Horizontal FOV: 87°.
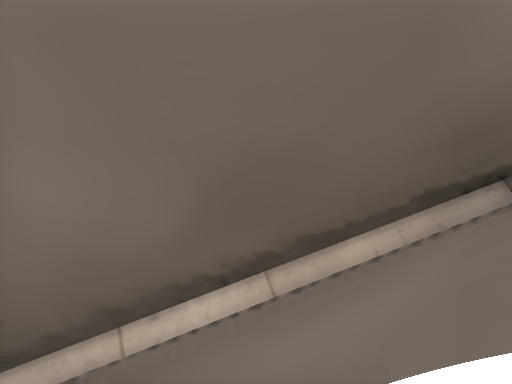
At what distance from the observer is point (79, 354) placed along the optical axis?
29.90 inches

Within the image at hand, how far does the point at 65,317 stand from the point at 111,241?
0.284 meters

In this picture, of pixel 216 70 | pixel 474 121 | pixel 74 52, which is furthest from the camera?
pixel 474 121

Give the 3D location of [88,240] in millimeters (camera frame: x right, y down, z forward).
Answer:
(-110, 32, 179)

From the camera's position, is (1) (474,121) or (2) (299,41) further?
(1) (474,121)

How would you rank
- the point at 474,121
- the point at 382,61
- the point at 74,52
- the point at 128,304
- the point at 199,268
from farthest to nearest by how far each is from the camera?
the point at 128,304, the point at 199,268, the point at 474,121, the point at 382,61, the point at 74,52

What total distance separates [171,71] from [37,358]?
101.2cm

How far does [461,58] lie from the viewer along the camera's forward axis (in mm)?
142

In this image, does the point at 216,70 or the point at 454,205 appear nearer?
the point at 216,70

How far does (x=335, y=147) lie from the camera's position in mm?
186

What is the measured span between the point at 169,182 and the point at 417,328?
141mm

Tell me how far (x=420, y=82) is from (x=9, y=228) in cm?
22.6

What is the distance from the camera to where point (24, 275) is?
0.635 feet

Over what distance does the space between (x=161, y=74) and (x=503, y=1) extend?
14.2 centimetres

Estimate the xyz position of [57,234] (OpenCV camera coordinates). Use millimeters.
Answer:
(-114, 24, 157)

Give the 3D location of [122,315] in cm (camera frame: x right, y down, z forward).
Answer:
(-28.3, 26.2, 57.7)

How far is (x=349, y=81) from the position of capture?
0.125m

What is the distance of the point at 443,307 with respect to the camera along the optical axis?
0.026m

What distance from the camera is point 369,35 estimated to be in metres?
0.104

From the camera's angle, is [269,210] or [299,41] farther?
[269,210]

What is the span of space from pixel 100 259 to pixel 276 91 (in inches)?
7.74

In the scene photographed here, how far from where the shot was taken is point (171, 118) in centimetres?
10.6

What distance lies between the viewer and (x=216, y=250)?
34.0 centimetres
